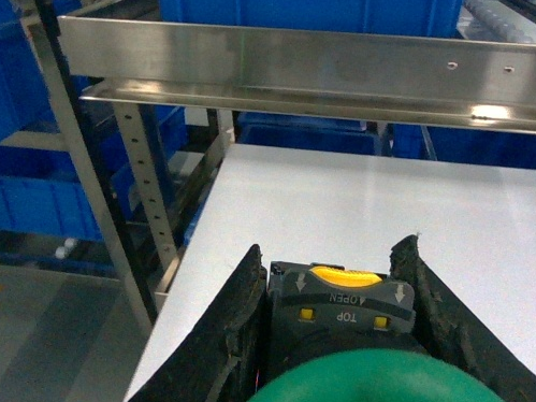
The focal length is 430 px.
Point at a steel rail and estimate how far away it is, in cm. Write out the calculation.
Location: (348, 70)
Opposite edges: (340, 118), (345, 32)
Apparent size = sqrt((345 - 340)^2 + (118 - 32)^2) = 86 px
True size: about 10.1 cm
Depth = focal length * true size / apparent size = 430 * 10.1 / 86 = 50.5 cm
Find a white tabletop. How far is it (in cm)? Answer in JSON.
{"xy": [391, 204], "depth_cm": 51.2}
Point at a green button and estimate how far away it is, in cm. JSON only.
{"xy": [353, 379], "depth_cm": 5.9}
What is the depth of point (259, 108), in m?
0.53
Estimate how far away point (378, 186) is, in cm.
53.6
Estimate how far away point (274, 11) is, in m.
0.47
